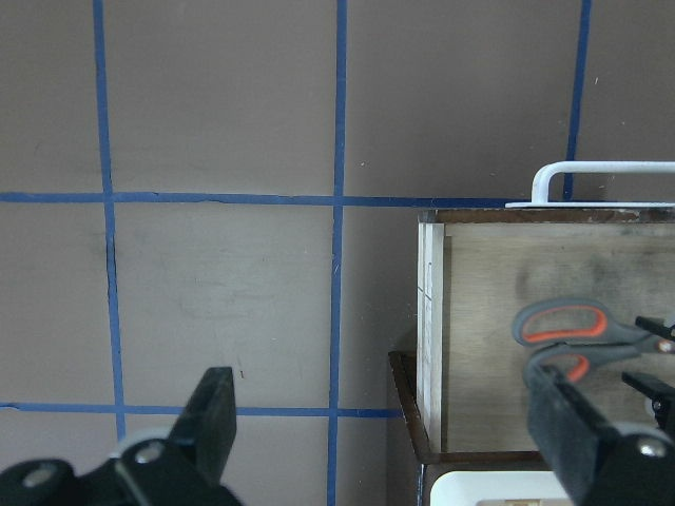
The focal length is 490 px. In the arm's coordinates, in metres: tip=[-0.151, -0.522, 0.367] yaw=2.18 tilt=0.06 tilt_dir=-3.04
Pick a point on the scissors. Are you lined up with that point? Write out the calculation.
Scissors: pixel (603, 342)
Where the gripper would land: (354, 236)
Gap right in the image: about 0.203 m
Gap up in the image: about -0.078 m
Image right, in the arm's axes = (cos(yaw), sin(yaw)) = (cos(2.18), sin(2.18)) = (-0.572, 0.820)
Image up, in the arm's axes = (-sin(yaw), cos(yaw)) = (-0.820, -0.572)
Move = gap right * image right + gap up * image up = 0.203 * (-0.572, 0.820) + (-0.078) * (-0.820, -0.572) = (-0.052, 0.211) m
Goal = tip + move = (-0.151, -0.522) + (-0.052, 0.211) = (-0.203, -0.311) m
Distance to move = sqrt((-0.052)^2 + 0.211^2) = 0.217 m
Lined up (within 0.02 m)? 0.217 >= 0.02, so no
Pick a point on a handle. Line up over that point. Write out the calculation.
Handle: pixel (561, 168)
Where the gripper would land: (354, 236)
Gap right in the image: about 0.148 m
Gap up in the image: about 0.065 m
Image right, in the arm's axes = (cos(yaw), sin(yaw)) = (cos(2.18), sin(2.18)) = (-0.572, 0.820)
Image up, in the arm's axes = (-sin(yaw), cos(yaw)) = (-0.820, -0.572)
Move = gap right * image right + gap up * image up = 0.148 * (-0.572, 0.820) + 0.065 * (-0.820, -0.572) = (-0.138, 0.084) m
Goal = tip + move = (-0.151, -0.522) + (-0.138, 0.084) = (-0.289, -0.438) m
Distance to move = sqrt((-0.138)^2 + 0.084^2) = 0.162 m
Lined up before moving (within 0.02 m)? 0.162 >= 0.02, so no
